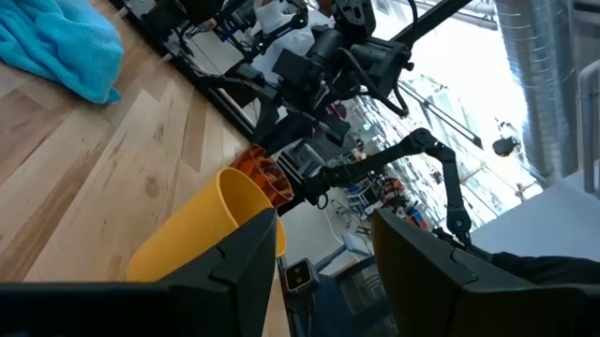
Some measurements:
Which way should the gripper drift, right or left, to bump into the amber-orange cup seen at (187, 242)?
left
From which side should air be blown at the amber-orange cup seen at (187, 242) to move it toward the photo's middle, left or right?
left
